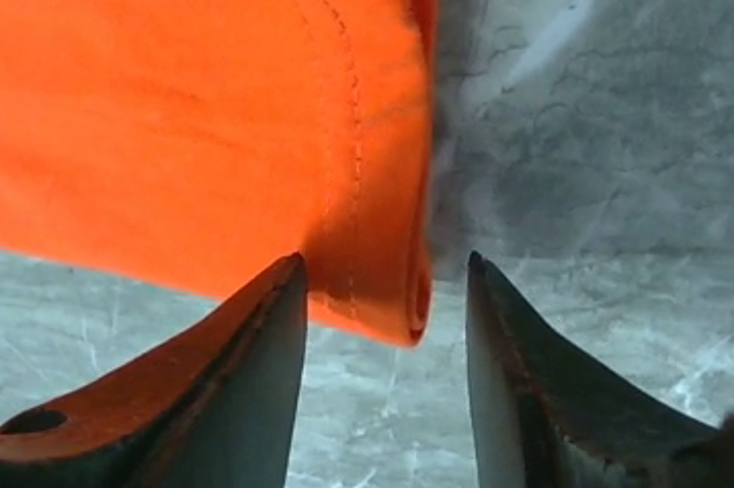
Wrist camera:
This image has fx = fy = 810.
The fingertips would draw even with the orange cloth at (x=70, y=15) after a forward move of 2.5 centimeters.
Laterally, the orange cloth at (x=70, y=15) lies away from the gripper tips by 5.2 centimeters left.
